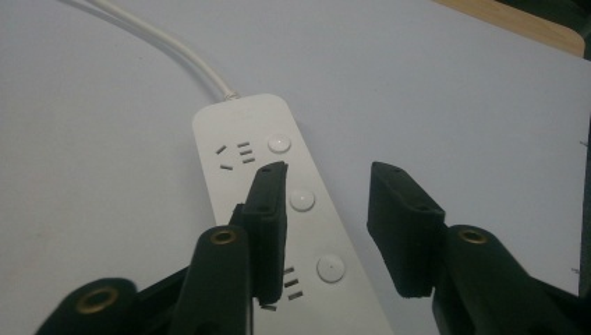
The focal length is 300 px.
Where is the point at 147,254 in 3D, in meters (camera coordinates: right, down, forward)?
(-0.090, 0.053, 0.184)

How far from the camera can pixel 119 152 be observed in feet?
0.716

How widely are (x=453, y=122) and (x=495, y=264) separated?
0.230 m

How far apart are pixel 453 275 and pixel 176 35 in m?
0.306

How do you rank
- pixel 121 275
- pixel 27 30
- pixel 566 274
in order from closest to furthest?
pixel 121 275, pixel 566 274, pixel 27 30

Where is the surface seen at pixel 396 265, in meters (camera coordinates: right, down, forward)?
(0.028, 0.027, 0.082)

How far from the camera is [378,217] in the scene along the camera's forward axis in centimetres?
9.5

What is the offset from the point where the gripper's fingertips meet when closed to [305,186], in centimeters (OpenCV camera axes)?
(-0.2, 0.5, 6.8)

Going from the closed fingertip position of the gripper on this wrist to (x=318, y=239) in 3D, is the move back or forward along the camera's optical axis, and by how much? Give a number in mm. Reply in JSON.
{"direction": "forward", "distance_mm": 52}

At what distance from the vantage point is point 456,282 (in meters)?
0.062

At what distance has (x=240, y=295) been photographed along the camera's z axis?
0.055m

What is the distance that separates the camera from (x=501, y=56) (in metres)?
0.313

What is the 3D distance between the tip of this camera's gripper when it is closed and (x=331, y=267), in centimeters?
6.3

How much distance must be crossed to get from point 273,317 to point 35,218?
16.5 centimetres

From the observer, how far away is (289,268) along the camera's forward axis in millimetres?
155

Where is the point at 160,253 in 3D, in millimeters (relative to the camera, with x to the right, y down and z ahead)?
(-82, 53, 185)

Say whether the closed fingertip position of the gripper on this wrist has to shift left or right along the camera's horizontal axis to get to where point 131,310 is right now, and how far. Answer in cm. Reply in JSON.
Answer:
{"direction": "left", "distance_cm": 3.9}

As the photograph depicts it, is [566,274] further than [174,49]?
No

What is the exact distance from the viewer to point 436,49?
1.020 ft

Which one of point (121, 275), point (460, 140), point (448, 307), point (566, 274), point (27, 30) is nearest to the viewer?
point (448, 307)

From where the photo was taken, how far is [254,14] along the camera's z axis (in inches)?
12.39

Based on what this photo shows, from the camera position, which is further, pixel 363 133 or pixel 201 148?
pixel 363 133

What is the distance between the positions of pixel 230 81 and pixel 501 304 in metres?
0.249

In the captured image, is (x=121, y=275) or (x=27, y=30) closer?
(x=121, y=275)

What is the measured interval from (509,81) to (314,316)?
0.967 ft

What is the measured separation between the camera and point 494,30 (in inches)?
13.20

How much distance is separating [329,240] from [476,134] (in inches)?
6.97
